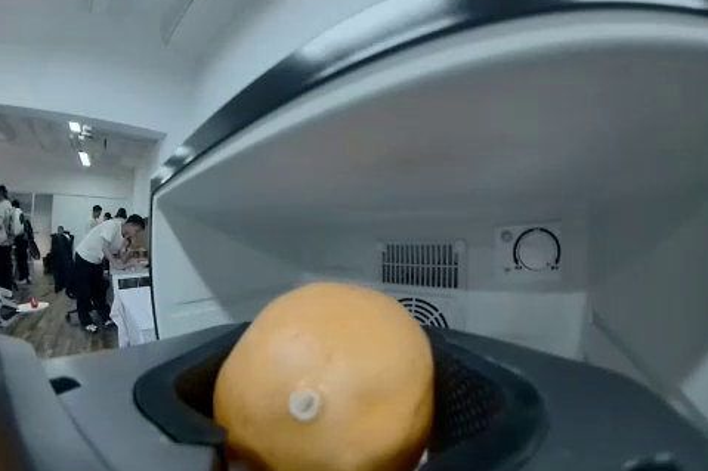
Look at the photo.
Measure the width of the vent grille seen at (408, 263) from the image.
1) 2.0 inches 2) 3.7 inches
1
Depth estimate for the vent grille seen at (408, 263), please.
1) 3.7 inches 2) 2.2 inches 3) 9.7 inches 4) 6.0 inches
3
